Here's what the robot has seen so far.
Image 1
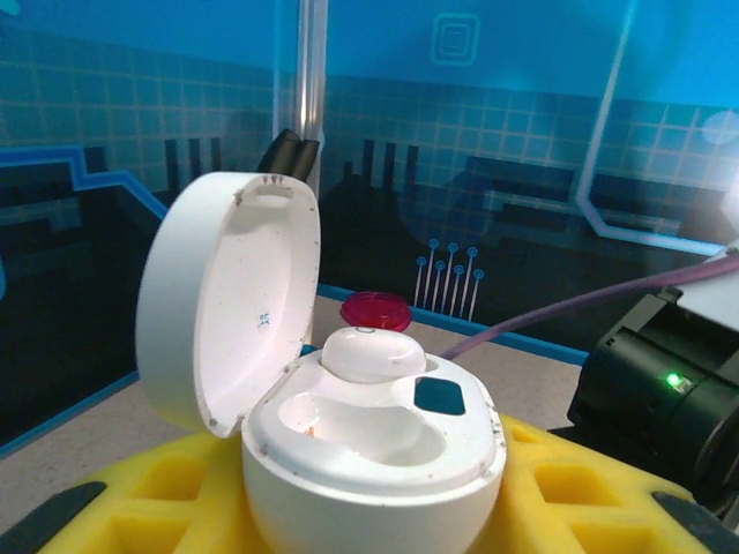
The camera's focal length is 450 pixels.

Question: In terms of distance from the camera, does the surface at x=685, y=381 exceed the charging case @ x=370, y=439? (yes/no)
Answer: Yes.

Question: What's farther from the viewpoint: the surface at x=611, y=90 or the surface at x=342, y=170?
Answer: surface at x=342, y=170

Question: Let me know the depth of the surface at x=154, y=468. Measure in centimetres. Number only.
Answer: 6.8

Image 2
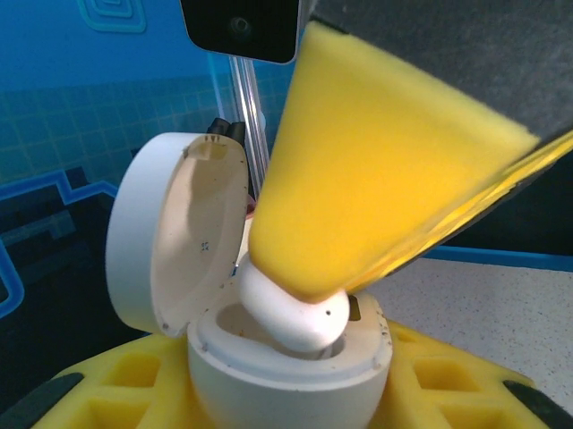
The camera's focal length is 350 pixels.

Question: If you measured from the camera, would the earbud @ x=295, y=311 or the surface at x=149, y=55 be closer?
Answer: earbud @ x=295, y=311

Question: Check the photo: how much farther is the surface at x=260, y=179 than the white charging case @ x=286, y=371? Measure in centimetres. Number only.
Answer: 80.9

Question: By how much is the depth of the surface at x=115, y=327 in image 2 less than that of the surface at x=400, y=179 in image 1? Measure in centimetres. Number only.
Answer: 26.5

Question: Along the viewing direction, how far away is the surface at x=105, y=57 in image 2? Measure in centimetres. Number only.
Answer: 53.5

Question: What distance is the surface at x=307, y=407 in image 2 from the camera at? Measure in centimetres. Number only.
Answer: 5.1

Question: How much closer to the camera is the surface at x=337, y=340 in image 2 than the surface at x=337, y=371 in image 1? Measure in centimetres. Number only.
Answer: 2.1

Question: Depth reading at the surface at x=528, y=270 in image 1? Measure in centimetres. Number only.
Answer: 78.5

